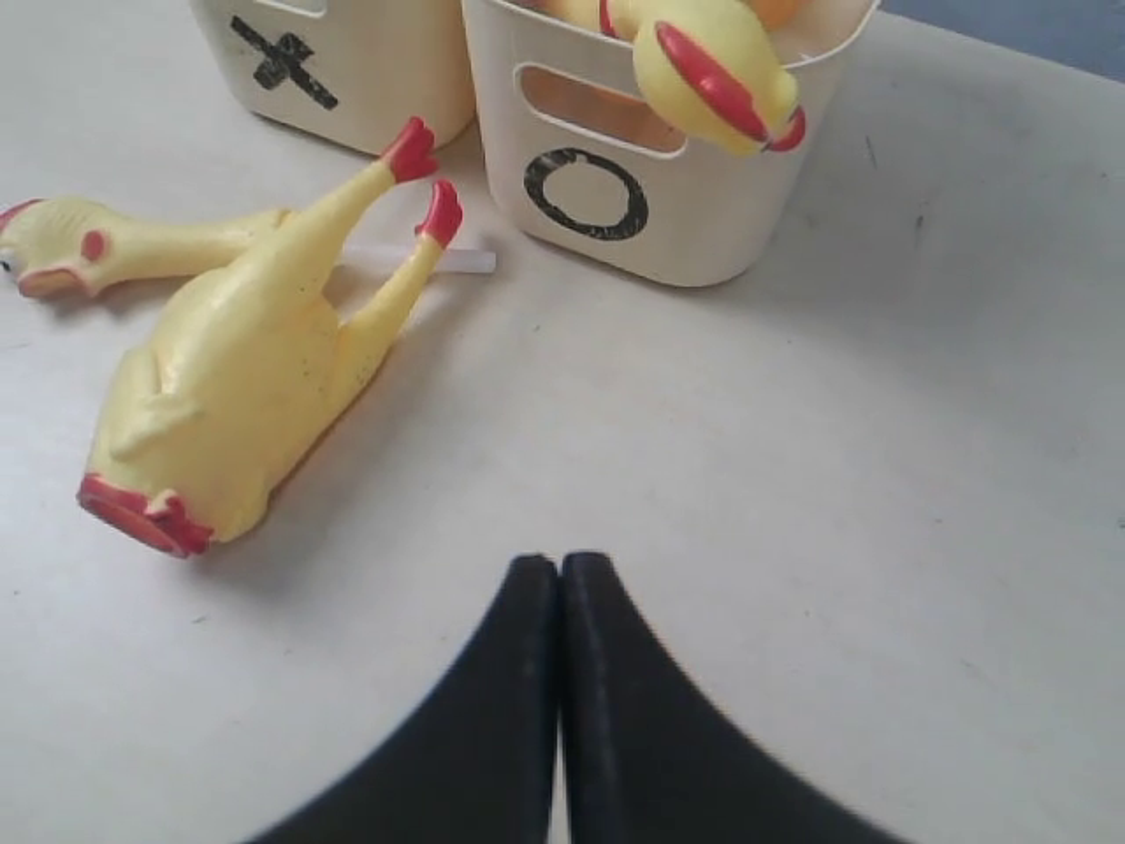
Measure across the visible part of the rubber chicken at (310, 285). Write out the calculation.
Physical span ≈ 22.4 cm
Edge pixels: (120, 529), (431, 132)
Span in the image = sqrt((431 - 120)^2 + (529 - 132)^2) = 504 px
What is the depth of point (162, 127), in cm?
51.1
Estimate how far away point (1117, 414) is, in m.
0.413
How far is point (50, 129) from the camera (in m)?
0.510
